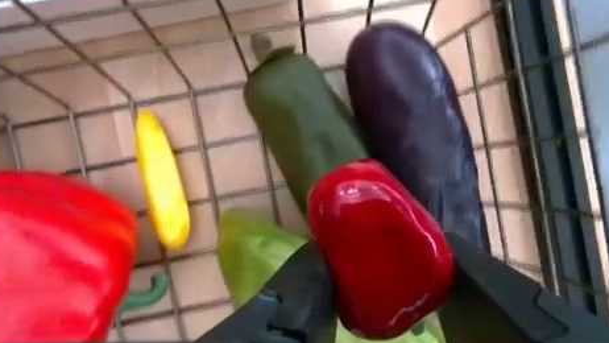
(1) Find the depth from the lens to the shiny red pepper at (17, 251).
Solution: ~0.146m
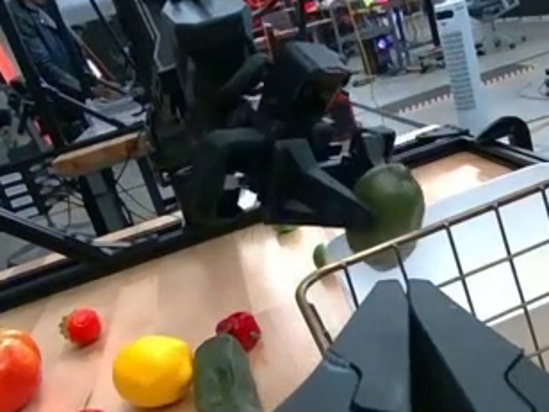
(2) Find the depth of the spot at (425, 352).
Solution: ~0.080m
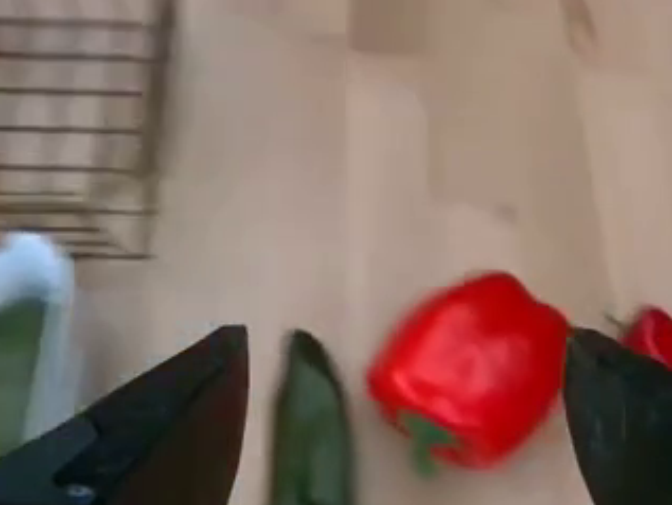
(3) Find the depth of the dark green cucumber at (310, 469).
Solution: ~0.289m
